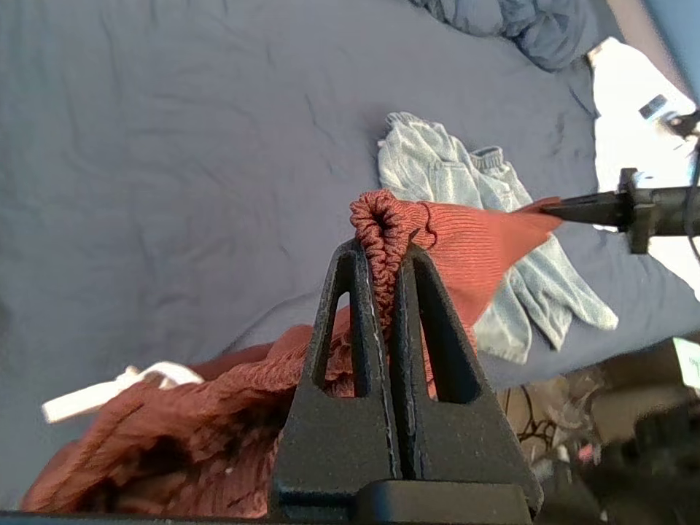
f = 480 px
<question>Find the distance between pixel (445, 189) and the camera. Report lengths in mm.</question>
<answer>approx. 900 mm</answer>
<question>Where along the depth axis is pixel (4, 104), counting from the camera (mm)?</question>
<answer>approx. 615 mm</answer>
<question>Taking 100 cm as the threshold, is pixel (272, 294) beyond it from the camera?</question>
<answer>no</answer>
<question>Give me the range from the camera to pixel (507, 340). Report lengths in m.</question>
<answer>approx. 0.834 m</answer>
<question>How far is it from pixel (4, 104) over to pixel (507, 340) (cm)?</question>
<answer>approx. 84.0 cm</answer>
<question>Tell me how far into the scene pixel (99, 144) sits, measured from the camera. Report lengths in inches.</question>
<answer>approx. 25.7 in</answer>
